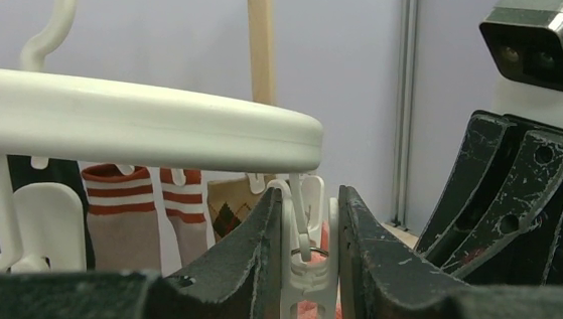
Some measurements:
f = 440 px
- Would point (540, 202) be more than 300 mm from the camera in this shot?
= no
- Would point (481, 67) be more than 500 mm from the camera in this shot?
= yes
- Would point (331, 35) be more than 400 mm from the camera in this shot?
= yes
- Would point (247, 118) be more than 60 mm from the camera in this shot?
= yes
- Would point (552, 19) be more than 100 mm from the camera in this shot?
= yes
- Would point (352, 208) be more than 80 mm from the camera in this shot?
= yes
